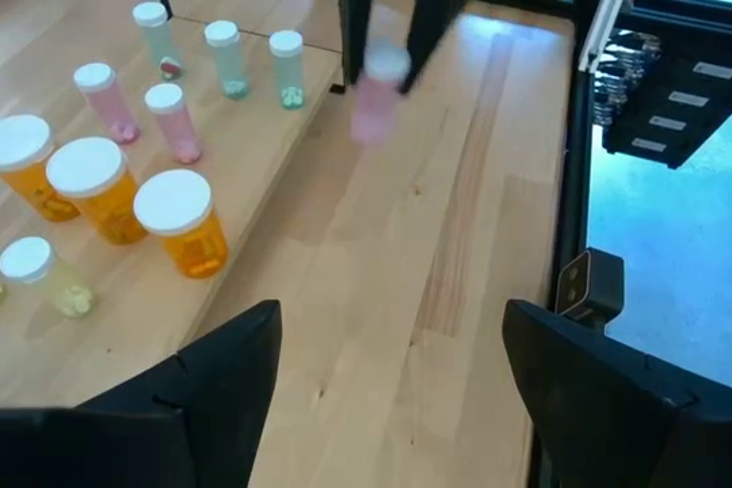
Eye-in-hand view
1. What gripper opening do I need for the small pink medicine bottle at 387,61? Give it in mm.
24 millimetres
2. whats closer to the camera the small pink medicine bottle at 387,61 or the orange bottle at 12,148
The small pink medicine bottle
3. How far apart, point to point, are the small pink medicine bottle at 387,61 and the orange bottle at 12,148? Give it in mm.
244 millimetres
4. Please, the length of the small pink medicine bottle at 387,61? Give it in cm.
6.5 centimetres
